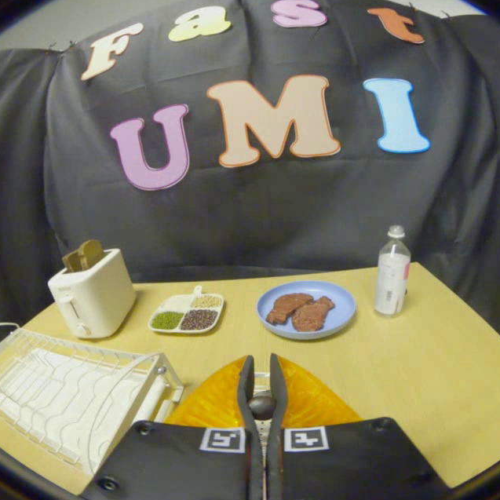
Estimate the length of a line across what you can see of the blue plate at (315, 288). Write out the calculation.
Physical size ≈ 20.2 cm
Opposite edges: (257, 310), (355, 310)
Apparent size = 355 − 257 = 98 px
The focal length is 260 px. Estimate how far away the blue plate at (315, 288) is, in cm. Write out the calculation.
Depth = focal length × physical size ÷ apparent size = 260 × 20.2 ÷ 98 = 53.6 cm
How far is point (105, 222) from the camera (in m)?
0.817
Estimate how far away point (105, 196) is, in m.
0.778
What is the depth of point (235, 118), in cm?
65.1
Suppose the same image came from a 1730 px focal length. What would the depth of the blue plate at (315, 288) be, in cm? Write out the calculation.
Depth = focal length × physical size ÷ apparent size = 1730 × 20.2 ÷ 98 = 356.6 cm
